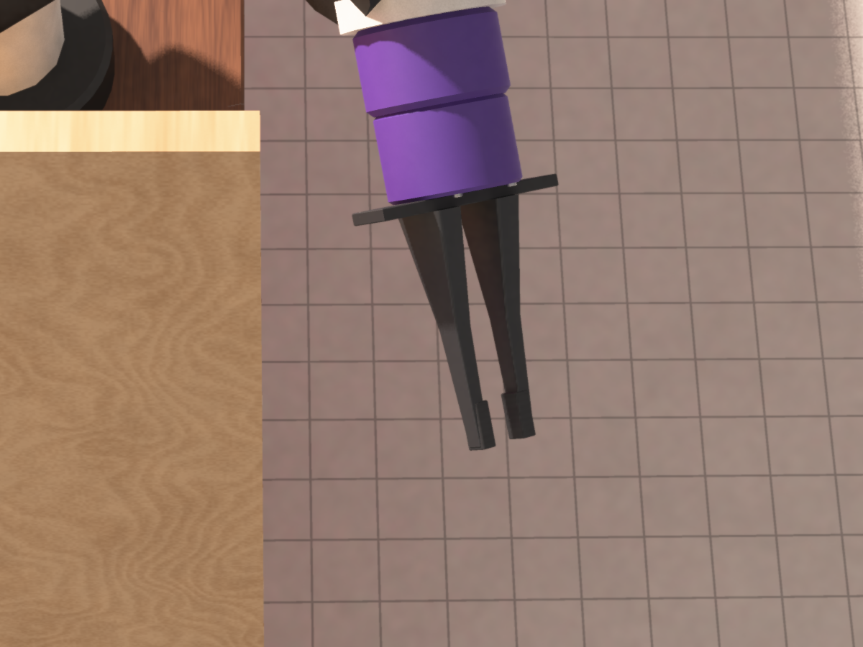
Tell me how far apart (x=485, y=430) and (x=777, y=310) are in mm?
1198

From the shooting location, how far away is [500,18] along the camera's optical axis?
2.66m

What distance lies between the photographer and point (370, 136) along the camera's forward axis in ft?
8.50

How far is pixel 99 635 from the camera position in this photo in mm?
1681

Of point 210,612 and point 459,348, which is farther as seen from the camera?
point 210,612

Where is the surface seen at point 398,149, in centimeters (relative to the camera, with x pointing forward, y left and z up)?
(134.5, 1.5, 8.0)

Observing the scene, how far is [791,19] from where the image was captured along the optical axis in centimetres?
267.2

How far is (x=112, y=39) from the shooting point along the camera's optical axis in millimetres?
1712

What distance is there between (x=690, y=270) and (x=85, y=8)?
3.086ft

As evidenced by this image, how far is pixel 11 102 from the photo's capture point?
168.4 cm

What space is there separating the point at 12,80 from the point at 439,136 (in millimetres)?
422

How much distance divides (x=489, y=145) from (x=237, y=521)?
0.31 m

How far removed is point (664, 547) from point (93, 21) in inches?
34.77

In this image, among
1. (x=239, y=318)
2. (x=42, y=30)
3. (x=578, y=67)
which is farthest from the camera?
(x=578, y=67)

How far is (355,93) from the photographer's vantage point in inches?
102.80

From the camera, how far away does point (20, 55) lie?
1.66m

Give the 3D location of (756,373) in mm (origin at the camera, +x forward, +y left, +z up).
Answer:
(2496, -280, -43)

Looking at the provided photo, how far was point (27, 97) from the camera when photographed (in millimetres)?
1686

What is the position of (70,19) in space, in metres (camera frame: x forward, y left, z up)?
(1.713, 0.213, 0.179)

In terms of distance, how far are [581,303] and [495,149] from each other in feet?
3.88

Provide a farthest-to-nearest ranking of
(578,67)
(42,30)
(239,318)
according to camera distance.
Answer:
(578,67)
(42,30)
(239,318)
